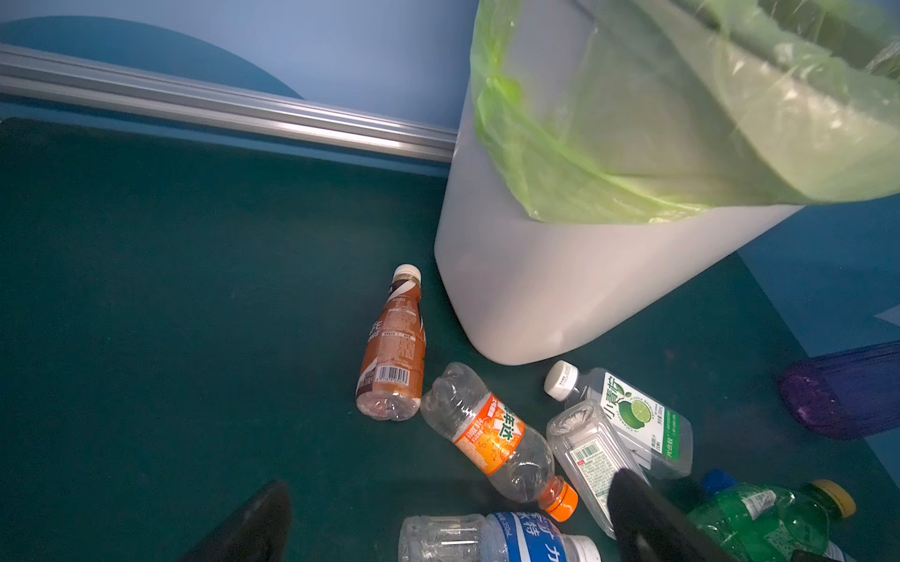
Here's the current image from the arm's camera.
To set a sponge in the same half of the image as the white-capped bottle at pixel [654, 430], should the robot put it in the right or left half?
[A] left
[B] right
B
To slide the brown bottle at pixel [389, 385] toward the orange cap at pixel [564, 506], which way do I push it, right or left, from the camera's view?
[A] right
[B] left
A
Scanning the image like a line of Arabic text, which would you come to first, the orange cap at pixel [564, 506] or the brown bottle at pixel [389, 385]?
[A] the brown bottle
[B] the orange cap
B
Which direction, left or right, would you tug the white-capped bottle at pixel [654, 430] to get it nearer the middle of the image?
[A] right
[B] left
B
